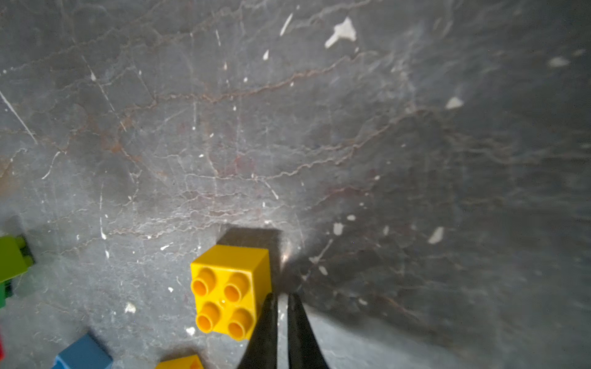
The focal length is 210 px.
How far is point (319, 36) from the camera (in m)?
0.080
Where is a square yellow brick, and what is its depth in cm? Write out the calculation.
Pixel: (231, 272)
Edges: (194, 293), (271, 291)
Span in the image = √((271 − 194)² + (293 − 291)²) = 77 px
Real span ≈ 3.5 cm
Distance = focal length × real span ÷ span in the image = 210 × 3.5 ÷ 77 = 9.5 cm
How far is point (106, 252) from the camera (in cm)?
14.2
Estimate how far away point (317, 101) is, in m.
0.084
